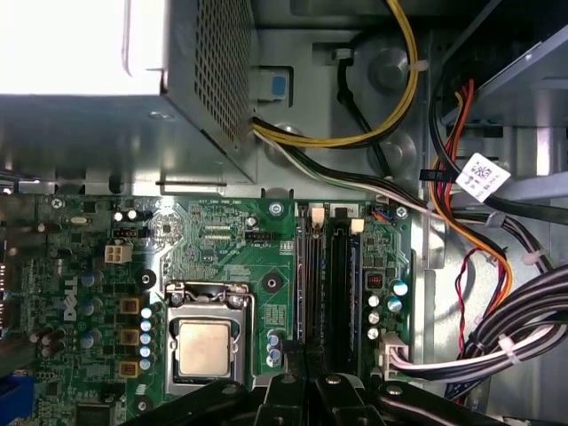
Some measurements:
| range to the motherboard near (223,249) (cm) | 20.7 |
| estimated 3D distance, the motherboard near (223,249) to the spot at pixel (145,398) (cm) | 9.9 |
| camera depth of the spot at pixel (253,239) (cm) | 20.2 |
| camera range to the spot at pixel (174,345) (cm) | 20.0 |
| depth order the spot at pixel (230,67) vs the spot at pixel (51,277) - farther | spot at pixel (51,277) |
